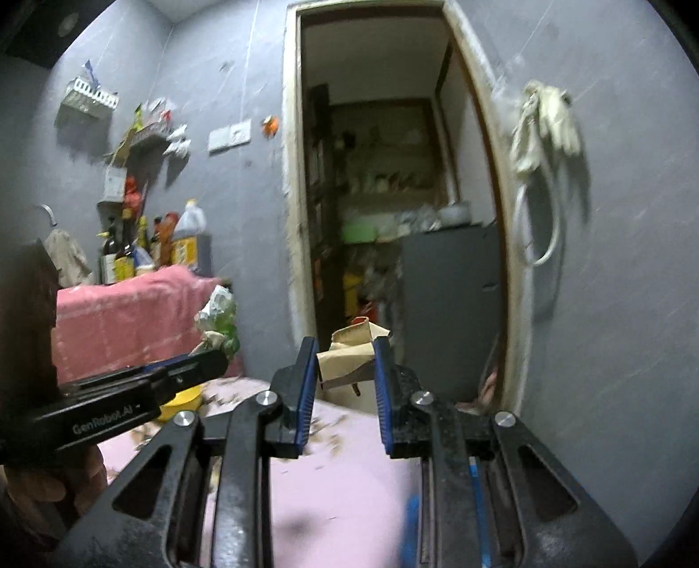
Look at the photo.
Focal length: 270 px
| nearer of the surface at <430, 187> and the surface at <186, 209> | The surface at <186, 209>. |
| range to the surface at <523, 339> | 753 millimetres. |
| measured distance the surface at <510, 82> to the surface at <430, 187> | 1316 millimetres. |
| the surface at <416, 336> compared to the surface at <510, 82>, nearer | The surface at <510, 82>. |
| lens-to-surface at <434, 233> distance | 1116 millimetres. |
| the surface at <538, 248> distance to camera | 708 millimetres. |
